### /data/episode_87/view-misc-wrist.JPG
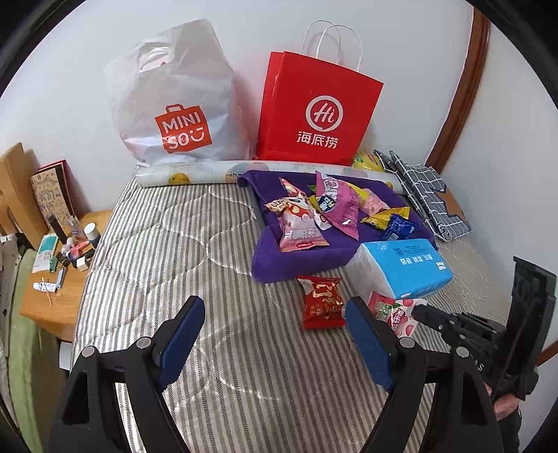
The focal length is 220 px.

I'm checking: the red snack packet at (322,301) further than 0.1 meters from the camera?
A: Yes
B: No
A
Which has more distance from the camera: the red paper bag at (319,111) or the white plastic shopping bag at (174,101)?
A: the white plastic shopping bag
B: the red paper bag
B
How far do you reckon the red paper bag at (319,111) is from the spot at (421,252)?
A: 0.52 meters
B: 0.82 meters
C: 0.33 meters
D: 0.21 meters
C
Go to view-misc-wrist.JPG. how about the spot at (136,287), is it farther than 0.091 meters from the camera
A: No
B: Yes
B
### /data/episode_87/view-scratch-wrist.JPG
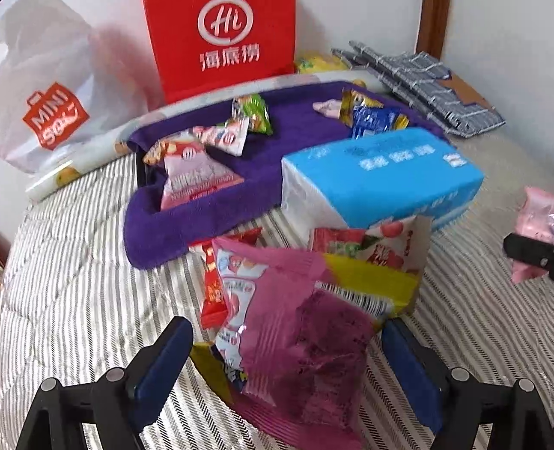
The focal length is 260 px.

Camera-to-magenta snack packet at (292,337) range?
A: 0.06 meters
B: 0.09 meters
B
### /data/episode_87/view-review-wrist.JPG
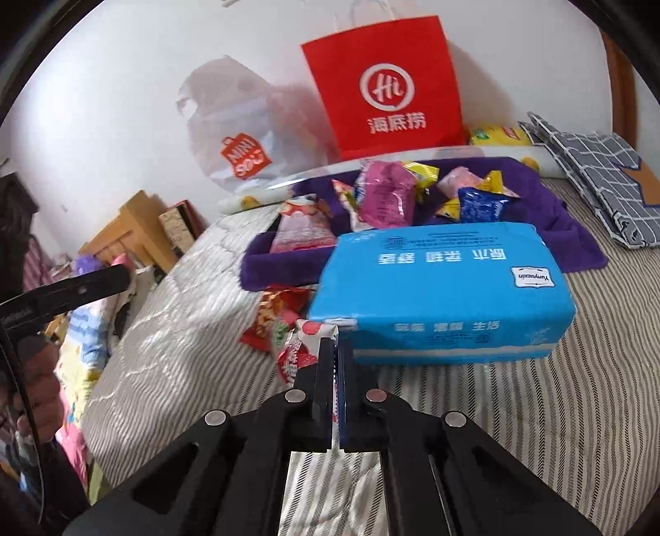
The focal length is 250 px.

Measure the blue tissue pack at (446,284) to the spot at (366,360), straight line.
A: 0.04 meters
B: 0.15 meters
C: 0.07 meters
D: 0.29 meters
C
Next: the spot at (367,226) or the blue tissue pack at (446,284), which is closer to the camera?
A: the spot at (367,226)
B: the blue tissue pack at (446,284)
B
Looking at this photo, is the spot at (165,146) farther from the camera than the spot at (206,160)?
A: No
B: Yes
B
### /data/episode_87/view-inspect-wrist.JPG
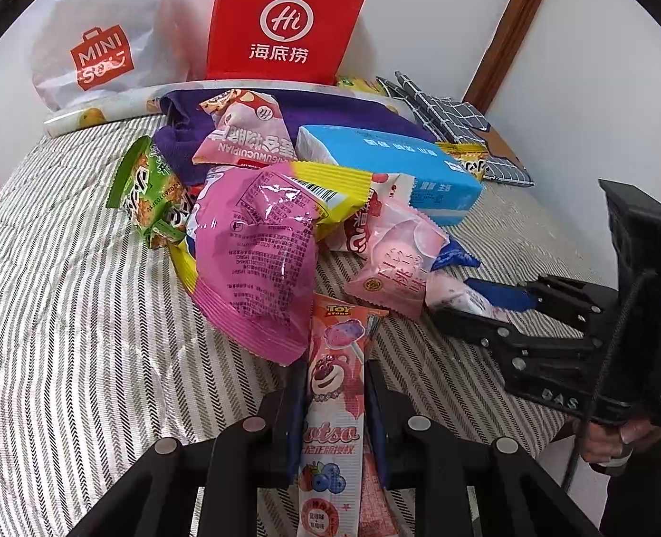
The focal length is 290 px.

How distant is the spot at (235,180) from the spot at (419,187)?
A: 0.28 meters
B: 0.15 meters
B
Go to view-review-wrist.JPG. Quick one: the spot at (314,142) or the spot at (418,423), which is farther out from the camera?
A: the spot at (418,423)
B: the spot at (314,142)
B
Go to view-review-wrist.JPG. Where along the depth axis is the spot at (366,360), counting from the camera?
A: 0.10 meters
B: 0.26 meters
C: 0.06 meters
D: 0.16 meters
D
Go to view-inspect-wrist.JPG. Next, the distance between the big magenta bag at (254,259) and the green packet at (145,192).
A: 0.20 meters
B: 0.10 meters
B
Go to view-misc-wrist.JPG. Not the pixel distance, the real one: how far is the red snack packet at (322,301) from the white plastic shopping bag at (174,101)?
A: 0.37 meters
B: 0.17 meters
A
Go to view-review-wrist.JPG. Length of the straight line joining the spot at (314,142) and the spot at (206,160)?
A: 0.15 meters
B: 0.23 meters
B
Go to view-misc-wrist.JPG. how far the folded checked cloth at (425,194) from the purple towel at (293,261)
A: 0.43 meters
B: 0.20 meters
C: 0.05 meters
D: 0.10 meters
A
